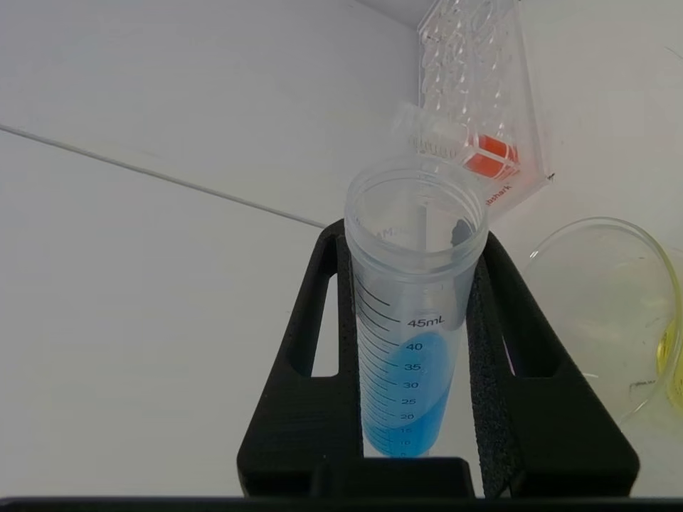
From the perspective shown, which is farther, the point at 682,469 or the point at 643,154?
the point at 643,154

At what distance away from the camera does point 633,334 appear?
262mm

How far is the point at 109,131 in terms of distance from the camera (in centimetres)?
43.4

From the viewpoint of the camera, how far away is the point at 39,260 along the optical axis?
0.37 meters

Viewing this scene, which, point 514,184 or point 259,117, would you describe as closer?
point 514,184

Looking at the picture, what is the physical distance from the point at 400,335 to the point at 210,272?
0.33 metres

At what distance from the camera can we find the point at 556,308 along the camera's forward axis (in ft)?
1.04

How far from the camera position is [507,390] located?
0.07 meters

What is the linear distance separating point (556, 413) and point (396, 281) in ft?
0.14

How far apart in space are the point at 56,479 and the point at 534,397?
13.70 inches

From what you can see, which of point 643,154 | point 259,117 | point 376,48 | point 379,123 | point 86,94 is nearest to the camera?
point 643,154

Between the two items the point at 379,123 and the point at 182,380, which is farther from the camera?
the point at 379,123

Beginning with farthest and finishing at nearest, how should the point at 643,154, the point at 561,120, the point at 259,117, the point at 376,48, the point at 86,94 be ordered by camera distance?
the point at 376,48, the point at 259,117, the point at 86,94, the point at 561,120, the point at 643,154

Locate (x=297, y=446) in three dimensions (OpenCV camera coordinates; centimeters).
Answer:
(-0.6, 2.8, 6.8)

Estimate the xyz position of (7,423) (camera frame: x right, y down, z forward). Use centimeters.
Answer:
(-22.2, 11.2, 31.7)

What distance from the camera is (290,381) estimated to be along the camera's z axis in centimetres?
8.0

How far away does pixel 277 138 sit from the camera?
512mm

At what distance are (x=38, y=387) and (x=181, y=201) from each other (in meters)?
0.19

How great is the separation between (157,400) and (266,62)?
39.3cm

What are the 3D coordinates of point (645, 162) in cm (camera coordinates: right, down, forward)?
(19.5, -6.0, 28.2)

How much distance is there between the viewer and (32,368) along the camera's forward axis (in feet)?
1.10

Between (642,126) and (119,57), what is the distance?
0.47 metres

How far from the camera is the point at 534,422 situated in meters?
0.07
